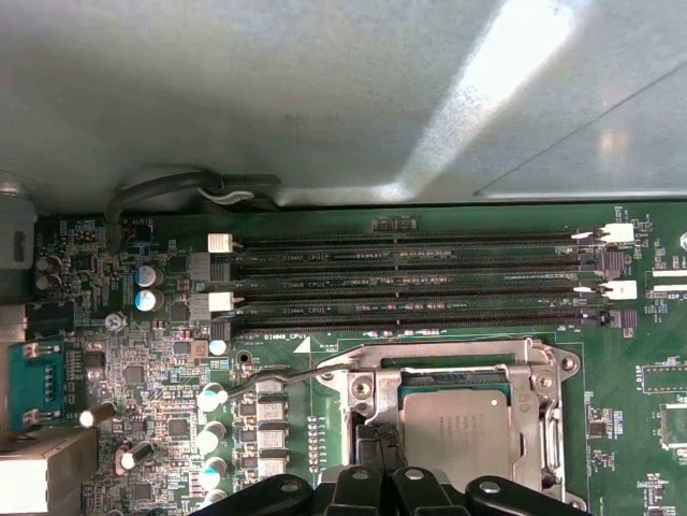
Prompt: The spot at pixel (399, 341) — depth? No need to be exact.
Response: 7 inches

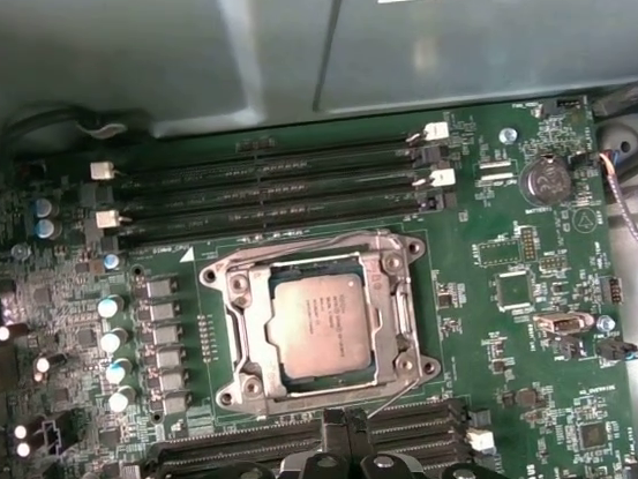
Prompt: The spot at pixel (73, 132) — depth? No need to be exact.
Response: 7 inches

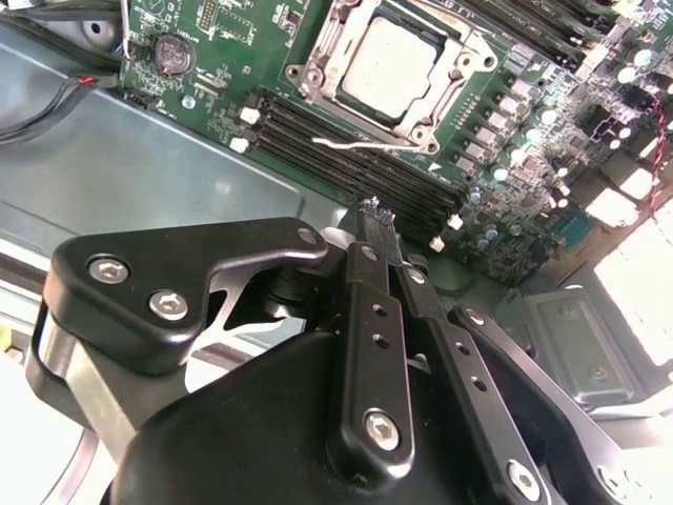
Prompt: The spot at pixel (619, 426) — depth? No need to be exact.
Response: 7 inches

